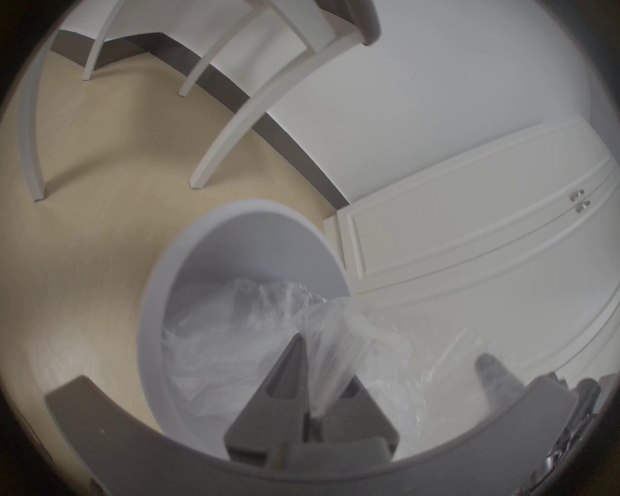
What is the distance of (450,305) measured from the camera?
364 millimetres

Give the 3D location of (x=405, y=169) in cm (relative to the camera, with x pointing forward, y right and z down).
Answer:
(78.8, 52.3, -43.3)

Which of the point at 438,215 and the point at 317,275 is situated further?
the point at 438,215

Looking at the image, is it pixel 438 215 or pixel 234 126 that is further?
pixel 438 215

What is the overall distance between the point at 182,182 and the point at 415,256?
665mm

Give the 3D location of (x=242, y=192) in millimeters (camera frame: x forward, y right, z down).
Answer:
(443, -193, -159)

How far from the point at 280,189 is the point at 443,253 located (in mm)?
598

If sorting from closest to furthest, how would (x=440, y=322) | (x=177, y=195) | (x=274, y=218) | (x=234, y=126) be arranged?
(x=274, y=218) → (x=234, y=126) → (x=177, y=195) → (x=440, y=322)

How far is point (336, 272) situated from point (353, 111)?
687 millimetres

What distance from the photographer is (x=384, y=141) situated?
66.1 centimetres

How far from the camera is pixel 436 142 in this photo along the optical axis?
62.1cm

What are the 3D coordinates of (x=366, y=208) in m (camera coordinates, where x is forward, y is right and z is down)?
(0.663, 0.235, -0.168)

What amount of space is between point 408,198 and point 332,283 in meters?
0.520

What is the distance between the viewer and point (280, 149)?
0.697 metres

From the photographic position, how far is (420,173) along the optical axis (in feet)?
1.788

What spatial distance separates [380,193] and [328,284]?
552mm

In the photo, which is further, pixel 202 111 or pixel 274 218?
pixel 202 111

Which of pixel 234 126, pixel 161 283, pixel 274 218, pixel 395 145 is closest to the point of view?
pixel 161 283

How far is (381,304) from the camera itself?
0.493 m

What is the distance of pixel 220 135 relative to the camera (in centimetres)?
24.5

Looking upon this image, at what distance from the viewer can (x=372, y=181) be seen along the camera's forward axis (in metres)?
0.877

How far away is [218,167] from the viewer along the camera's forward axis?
393 millimetres

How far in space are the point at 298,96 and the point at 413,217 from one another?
0.623 meters
